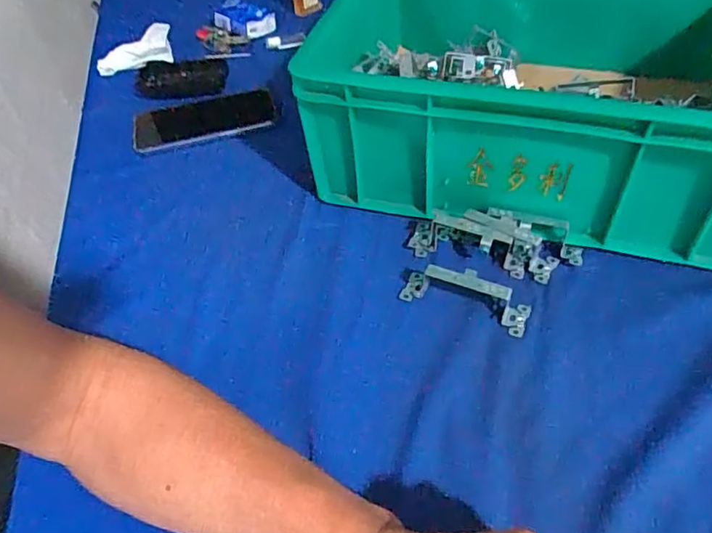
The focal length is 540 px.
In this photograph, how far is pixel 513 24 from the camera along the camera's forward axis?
0.659 metres

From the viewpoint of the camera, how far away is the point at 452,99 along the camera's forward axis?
0.408 m

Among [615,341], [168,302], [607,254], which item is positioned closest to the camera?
[615,341]

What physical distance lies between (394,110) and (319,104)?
0.211 feet

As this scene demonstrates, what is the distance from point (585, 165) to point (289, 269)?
0.273 m

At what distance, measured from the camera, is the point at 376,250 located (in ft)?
1.656

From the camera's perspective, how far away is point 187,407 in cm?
34.3

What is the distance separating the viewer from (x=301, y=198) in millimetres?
555

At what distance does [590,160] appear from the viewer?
16.61 inches

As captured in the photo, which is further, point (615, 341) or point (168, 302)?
point (168, 302)

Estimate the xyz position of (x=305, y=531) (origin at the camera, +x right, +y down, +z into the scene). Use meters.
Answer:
(-0.028, 0.146, 0.297)

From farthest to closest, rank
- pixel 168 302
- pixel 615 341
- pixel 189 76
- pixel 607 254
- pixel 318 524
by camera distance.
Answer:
1. pixel 189 76
2. pixel 168 302
3. pixel 607 254
4. pixel 615 341
5. pixel 318 524

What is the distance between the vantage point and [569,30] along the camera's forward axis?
0.656 metres

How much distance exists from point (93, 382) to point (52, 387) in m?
0.038

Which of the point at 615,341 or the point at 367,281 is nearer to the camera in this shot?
the point at 615,341

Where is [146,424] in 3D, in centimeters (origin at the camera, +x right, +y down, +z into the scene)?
(-12.7, 9.6, 33.2)

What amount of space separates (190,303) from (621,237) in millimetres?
396

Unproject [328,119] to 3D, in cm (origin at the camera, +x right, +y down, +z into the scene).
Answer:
(-2.4, -12.5, 46.6)

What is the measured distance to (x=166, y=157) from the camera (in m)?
0.612

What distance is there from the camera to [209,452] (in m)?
0.322

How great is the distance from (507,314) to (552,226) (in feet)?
0.300

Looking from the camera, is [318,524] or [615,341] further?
[615,341]

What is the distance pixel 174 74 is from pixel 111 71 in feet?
0.284
